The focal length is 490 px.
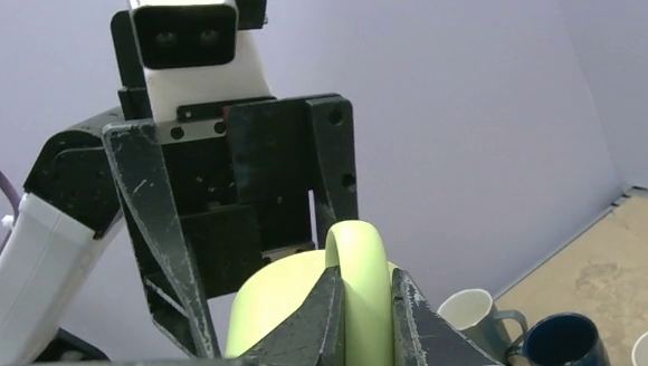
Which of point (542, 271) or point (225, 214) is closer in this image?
point (225, 214)

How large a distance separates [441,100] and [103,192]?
579mm

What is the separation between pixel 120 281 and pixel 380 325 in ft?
2.188

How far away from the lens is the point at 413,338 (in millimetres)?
87

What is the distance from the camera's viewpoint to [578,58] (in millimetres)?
825

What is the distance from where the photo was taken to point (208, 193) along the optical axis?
0.253m

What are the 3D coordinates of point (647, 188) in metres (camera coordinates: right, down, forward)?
(0.593, 0.007, 0.829)

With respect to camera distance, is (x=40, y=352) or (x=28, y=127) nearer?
(x=40, y=352)

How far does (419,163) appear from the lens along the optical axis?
0.785 m

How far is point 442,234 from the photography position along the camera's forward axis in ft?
2.671

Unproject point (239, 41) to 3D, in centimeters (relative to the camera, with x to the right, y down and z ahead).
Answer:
(-3.9, -6.6, 23.9)

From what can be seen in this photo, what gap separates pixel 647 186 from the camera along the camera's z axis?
2.721ft

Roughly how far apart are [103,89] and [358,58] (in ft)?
1.144

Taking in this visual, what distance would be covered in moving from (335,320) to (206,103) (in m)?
0.168

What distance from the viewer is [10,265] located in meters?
0.360

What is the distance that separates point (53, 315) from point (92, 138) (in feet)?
0.529

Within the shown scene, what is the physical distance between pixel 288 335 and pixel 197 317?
0.119 meters

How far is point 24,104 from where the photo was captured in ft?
2.146

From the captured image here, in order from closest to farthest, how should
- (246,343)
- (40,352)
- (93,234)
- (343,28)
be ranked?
1. (246,343)
2. (93,234)
3. (40,352)
4. (343,28)

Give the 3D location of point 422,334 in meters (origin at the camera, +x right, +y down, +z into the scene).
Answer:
(0.019, 0.029, 0.089)

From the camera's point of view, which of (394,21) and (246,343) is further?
(394,21)

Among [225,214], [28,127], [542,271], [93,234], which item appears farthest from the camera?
[542,271]

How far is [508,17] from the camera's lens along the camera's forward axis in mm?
782
